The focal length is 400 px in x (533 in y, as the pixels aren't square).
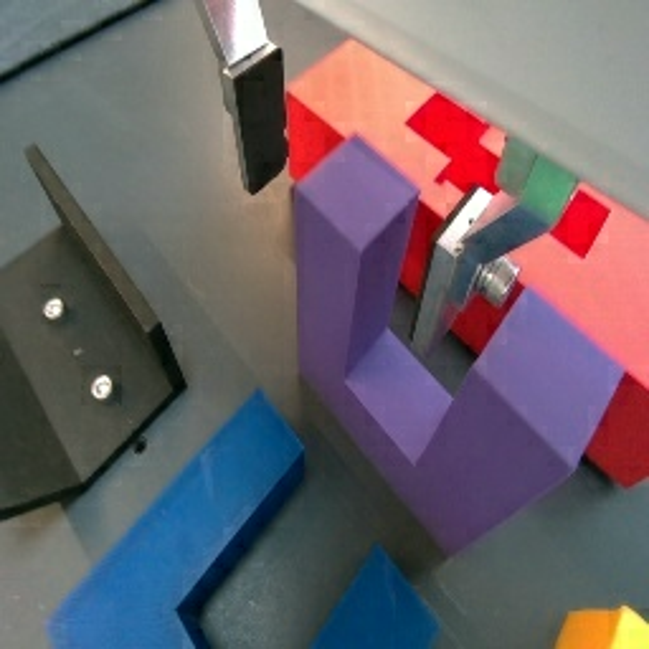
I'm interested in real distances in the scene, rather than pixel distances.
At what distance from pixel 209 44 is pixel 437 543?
33.7cm

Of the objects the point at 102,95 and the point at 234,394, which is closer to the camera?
the point at 234,394

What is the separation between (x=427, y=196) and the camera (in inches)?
7.64

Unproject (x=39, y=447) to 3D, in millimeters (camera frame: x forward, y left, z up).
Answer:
(178, 127, -42)

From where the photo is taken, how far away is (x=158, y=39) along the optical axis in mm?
341

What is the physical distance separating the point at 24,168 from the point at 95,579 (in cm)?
23.4

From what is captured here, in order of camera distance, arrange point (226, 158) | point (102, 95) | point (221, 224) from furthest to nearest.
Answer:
point (102, 95), point (226, 158), point (221, 224)

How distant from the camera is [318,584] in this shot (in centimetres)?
17.2

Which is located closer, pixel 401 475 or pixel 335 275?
pixel 335 275

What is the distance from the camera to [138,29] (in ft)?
1.14

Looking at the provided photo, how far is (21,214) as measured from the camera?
0.26 metres

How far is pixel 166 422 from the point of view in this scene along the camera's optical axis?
201 millimetres

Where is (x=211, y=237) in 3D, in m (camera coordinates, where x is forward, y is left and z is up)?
(0.251, 0.067, 0.041)

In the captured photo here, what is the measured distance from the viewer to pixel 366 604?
0.14 m

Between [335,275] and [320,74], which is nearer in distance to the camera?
[335,275]

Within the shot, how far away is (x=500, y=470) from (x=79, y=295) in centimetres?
22.1

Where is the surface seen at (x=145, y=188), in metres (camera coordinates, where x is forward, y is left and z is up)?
(0.267, 0.116, 0.069)

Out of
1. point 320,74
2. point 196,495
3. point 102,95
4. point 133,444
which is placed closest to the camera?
point 196,495

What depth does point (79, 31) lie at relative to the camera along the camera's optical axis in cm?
33.3

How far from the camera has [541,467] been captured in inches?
4.03

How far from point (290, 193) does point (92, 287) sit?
0.13 metres

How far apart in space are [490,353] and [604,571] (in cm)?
13.4

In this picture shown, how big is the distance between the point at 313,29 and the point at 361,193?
0.28 m
